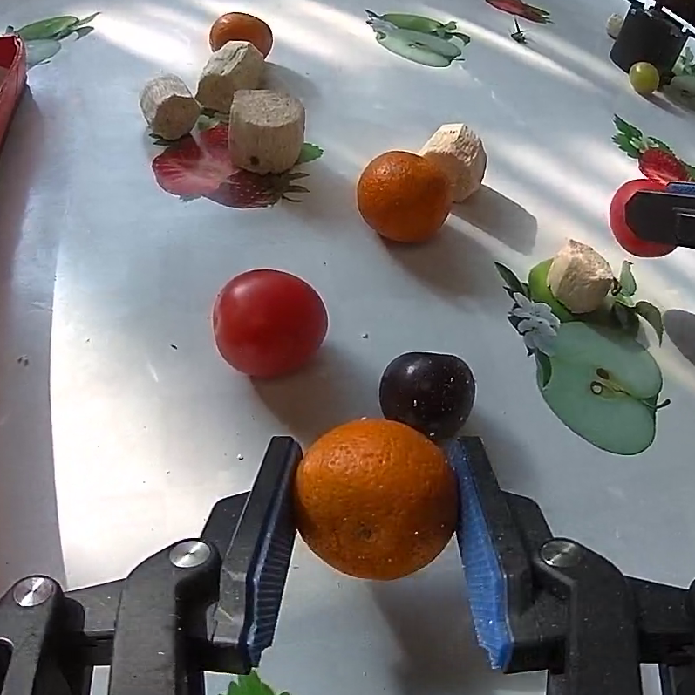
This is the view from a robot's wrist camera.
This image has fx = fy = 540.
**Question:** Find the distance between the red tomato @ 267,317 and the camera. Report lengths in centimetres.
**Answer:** roughly 14.6 cm

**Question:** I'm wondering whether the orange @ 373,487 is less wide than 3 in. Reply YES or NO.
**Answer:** YES

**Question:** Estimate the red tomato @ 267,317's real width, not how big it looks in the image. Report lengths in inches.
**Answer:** roughly 1.3 in

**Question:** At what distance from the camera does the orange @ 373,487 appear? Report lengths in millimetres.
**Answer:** roughly 99 mm

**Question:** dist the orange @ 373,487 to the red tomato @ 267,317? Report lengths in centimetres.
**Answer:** roughly 6.4 cm

